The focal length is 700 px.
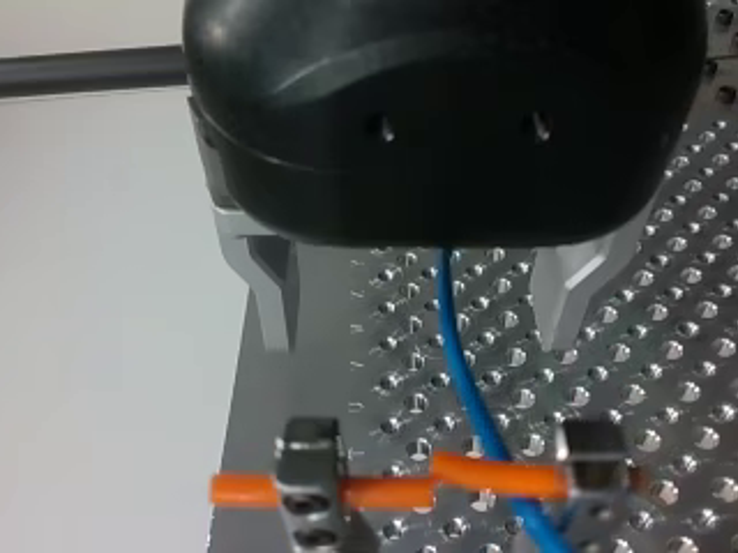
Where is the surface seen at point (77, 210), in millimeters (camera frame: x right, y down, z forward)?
(-162, -36, 390)

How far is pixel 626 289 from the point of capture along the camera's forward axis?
0.984ft

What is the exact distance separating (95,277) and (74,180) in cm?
9.2

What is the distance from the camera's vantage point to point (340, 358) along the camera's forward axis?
284 mm

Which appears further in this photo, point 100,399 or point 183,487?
point 100,399

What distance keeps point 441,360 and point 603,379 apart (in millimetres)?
62

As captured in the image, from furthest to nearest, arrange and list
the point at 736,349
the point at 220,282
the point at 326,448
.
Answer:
the point at 220,282, the point at 736,349, the point at 326,448

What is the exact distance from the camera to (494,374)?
0.897 ft

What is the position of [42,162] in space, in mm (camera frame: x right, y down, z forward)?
(-198, -69, 429)

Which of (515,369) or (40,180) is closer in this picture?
(515,369)

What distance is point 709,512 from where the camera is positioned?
0.745 ft

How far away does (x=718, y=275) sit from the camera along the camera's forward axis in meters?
0.301

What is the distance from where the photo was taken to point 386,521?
0.233 m

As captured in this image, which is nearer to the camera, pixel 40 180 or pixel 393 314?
pixel 393 314

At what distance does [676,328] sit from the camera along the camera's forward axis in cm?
28.3

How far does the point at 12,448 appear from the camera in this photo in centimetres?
27.7

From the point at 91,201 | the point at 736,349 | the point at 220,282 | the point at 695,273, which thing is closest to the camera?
the point at 736,349

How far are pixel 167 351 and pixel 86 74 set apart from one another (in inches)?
13.03

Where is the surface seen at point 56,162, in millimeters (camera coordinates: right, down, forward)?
(-189, -69, 428)

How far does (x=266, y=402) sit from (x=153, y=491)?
0.052m

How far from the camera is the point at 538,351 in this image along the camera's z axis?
278mm

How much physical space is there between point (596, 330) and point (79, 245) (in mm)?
260

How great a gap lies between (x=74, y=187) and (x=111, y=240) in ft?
0.198
